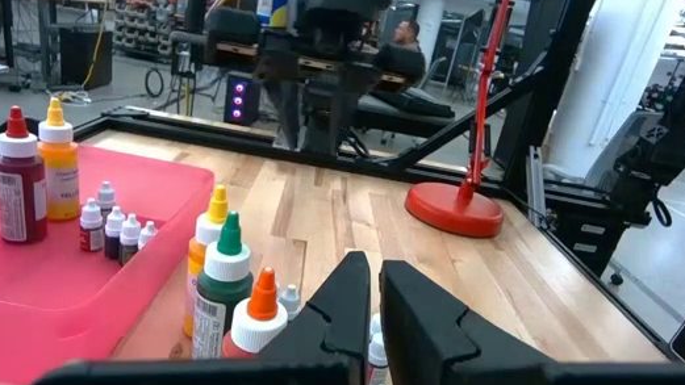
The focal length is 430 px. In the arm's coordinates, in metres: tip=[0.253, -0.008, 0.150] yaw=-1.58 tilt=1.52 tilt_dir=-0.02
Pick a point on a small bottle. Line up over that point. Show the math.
Small bottle: at (19, 167)
Going straight down, the gripper lands: below the picture
Gap right in the picture ≈ -0.274 m
Gap up in the picture ≈ 0.250 m
Picture right, in the arm's axes = (cos(yaw), sin(yaw)) = (cos(-1.58), sin(-1.58)) = (-0.009, -1.000)
Picture up, in the arm's axes = (-sin(yaw), cos(yaw)) = (1.000, -0.009)
Move = gap right * picture right + gap up * picture up = -0.274 * (-0.009, -1.000) + 0.250 * (1.000, -0.009) = (0.252, 0.272) m
Target = tip + move = (0.253, -0.008) + (0.252, 0.272) = (0.505, 0.264) m
Distance to move = sqrt(0.252^2 + 0.272^2) = 0.371 m
Lined up before the move (within 0.02 m)? 0.371 >= 0.02, so no
